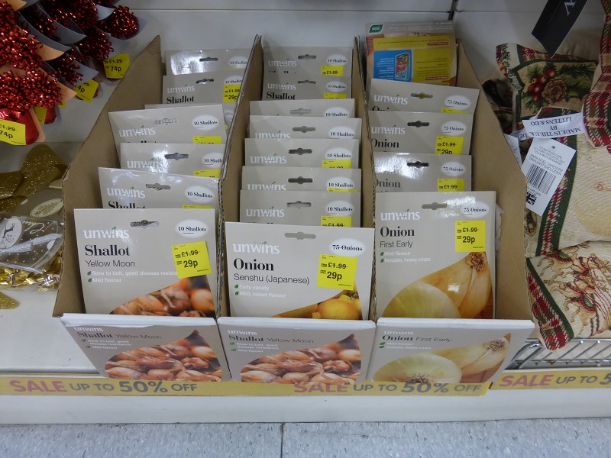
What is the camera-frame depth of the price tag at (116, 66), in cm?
67.4
